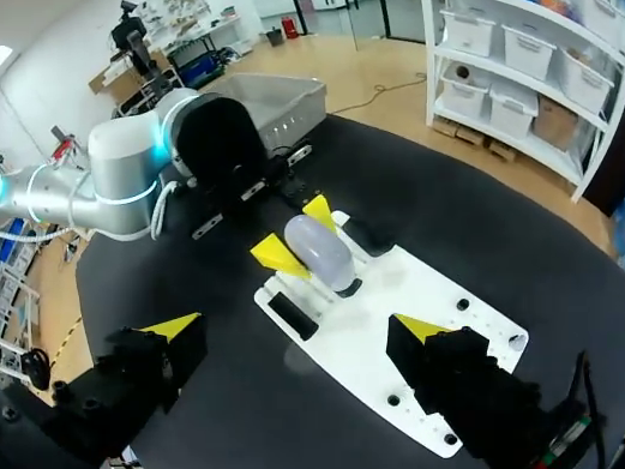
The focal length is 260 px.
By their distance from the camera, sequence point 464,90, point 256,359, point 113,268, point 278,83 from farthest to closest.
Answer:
point 464,90 → point 278,83 → point 113,268 → point 256,359

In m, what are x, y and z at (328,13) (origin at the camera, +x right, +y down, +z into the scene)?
(0.266, -3.340, 2.750)

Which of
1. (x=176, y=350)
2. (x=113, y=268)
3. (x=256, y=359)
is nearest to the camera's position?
(x=176, y=350)

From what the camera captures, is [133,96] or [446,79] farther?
[133,96]

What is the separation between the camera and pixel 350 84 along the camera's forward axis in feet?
6.49

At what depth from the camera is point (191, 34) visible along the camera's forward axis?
272.7 cm

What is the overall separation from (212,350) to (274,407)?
0.343 ft

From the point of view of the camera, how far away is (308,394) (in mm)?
229

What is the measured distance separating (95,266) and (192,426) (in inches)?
16.95

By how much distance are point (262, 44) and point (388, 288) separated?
4.89m

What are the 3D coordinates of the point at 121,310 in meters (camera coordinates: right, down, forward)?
(-0.336, 0.137, 0.341)

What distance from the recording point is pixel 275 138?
403mm

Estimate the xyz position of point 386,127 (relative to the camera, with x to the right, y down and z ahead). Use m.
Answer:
(0.504, -0.715, 1.551)

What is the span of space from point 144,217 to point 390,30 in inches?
145.06

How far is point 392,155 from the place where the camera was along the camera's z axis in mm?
375

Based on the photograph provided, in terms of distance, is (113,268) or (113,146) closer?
(113,146)

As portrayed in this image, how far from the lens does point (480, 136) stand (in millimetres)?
1259

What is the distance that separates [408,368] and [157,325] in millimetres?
102

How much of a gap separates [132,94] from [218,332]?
3731 millimetres

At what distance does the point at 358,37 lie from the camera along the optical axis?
274.0 cm

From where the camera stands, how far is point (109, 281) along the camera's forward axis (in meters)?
0.39

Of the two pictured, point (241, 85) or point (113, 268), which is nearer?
point (113, 268)

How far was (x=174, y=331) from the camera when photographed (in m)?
0.08
